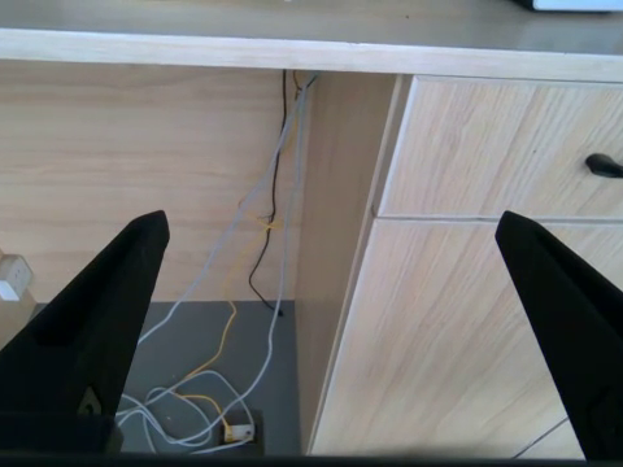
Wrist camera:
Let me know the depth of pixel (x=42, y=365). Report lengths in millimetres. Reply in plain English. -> The depth of pixel (x=42, y=365) is 71 mm.
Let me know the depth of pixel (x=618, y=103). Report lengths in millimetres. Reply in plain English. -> The depth of pixel (x=618, y=103) is 324 mm.
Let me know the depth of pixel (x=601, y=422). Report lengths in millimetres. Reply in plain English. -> The depth of pixel (x=601, y=422) is 84 mm.
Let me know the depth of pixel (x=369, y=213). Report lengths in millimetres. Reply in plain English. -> The depth of pixel (x=369, y=213) is 395 mm.
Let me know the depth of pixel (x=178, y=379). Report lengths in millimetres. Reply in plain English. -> The depth of pixel (x=178, y=379) is 1085 mm.
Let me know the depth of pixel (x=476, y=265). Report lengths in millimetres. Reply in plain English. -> The depth of pixel (x=476, y=265) is 436 mm.
